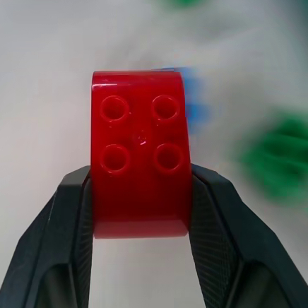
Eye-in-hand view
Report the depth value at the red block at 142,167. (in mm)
85 millimetres
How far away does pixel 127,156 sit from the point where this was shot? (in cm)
8.5 centimetres
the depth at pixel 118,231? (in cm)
8.8 centimetres
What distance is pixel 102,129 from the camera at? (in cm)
8.7 centimetres
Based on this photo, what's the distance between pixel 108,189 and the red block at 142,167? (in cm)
1.2 centimetres
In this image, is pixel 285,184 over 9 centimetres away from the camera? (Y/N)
Y
